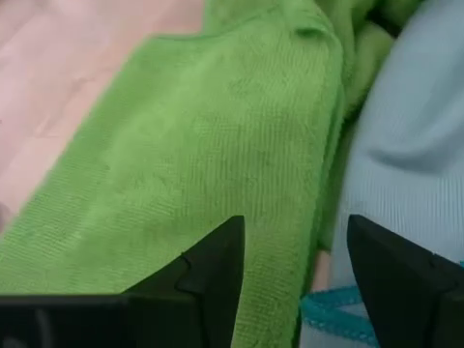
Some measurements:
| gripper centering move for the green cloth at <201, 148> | left: 40 mm / up: 20 mm |
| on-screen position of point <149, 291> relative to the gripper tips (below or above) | below |
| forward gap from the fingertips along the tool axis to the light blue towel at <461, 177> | 8 mm |
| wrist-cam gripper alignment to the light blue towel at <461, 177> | right: 59 mm / up: 17 mm |
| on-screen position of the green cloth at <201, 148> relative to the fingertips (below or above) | above |
